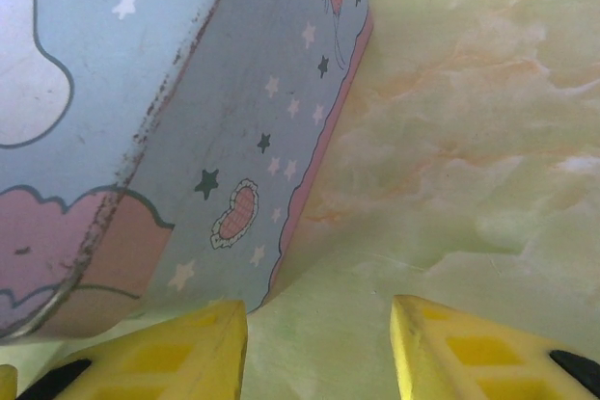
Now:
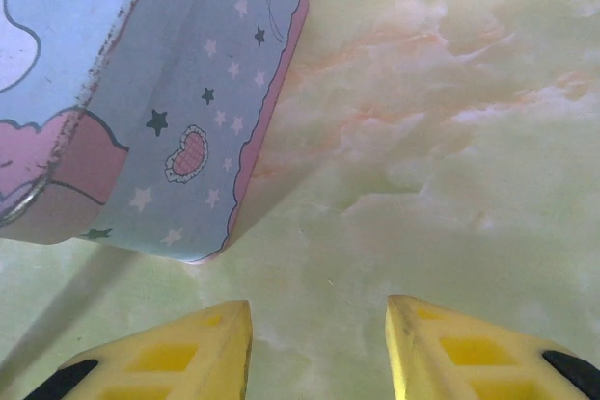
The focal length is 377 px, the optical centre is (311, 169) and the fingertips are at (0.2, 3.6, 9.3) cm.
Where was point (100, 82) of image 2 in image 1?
[147, 151]
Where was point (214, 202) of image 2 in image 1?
[259, 260]
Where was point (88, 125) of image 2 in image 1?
[127, 208]
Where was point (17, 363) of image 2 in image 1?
out of view
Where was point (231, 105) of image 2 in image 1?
[286, 149]
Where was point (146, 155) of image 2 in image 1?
[191, 225]
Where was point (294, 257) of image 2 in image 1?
[367, 323]
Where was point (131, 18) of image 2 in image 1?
[190, 65]
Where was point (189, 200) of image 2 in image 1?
[233, 263]
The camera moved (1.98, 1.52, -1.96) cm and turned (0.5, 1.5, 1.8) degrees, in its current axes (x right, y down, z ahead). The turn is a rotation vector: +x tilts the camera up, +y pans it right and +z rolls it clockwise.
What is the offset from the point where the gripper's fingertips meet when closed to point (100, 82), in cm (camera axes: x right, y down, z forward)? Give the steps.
Same point in image 1: (147, 151)
Lens distortion: small
Without the rotation = (147, 151) rotated by (-0.5, -1.5, -1.8) degrees = (135, 159)
Shift in y = 159 − 82 = 77 px
Pixels from centre = 159 − 169 = -10 px
Depth = (focal length × move down − pixels from centre × move ahead) ÷ shift = (377 × 1.52 − (-10) × (-1.96)) ÷ 77 = (573.04 − 19.6) ÷ 77 = 553.44 ÷ 77 = 7.2 cm
Right of the camera = (x − centre x) × depth ÷ focal length = (100 − 311) × 7.2 ÷ 377 = -4.0 cm
Down from the camera = (y − centre y) × depth ÷ focal length = (82 − 169) × 7.2 ÷ 377 = -1.7 cm
Offset = (right, down, depth) − fingertips = (-4.0, -1.7, 7.2) − (0.2, 3.6, 9.3) = (-4.2, -5.3, -2.1) cm
Between the fingers? no
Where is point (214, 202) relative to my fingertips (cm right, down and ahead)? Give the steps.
Same point in image 1: (259, 260)
Lens distortion: small
Without the rotation = (259, 260) rotated by (-0.5, -1.5, -1.8) degrees = (252, 266)
Shift in y = 266 − 202 = 64 px
Pixels from centre = 266 − 169 = 97 px
Depth = (focal length × move down − pixels from centre × move ahead) ÷ shift = (377 × 1.52 − 97 × (-1.96)) ÷ 64 = (573.04 − (-190.12)) ÷ 64 = 763.16 ÷ 64 = 11.9 cm
Right of the camera = (x − centre x) × depth ÷ focal length = (214 − 311) × 11.9 ÷ 377 = -3.1 cm
Down from the camera = (y − centre y) × depth ÷ focal length = (202 − 169) × 11.9 ÷ 377 = 1.0 cm
Offset = (right, down, depth) − fingertips = (-3.1, 1.0, 11.9) − (0.2, 3.6, 9.3) = (-3.3, -2.6, 2.6) cm
Between the fingers? no
